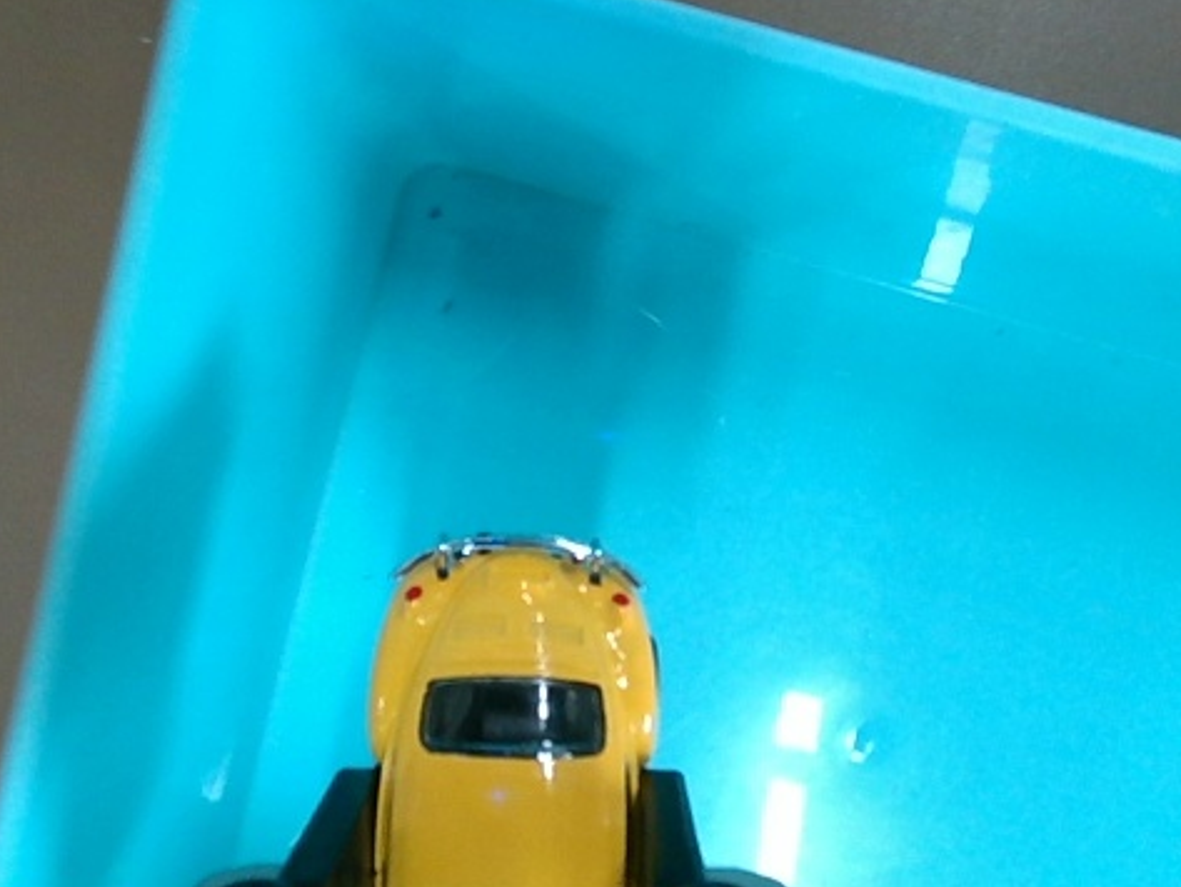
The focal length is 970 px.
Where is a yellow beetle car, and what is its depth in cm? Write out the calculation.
Position in the image: (513, 678)
Edge pixels: (377, 802), (635, 810)
Size in pixels = √((635 - 377)² + (810 - 802)²) = 258 px
True size ≈ 3.8 cm
Distance = focal length × true size / size in pixels = 970 × 3.8 / 258 = 14.3 cm
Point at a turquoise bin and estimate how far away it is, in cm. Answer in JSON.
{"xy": [957, 396], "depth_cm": 23.2}
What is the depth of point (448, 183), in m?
0.235
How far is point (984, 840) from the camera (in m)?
0.239
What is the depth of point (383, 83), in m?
0.191
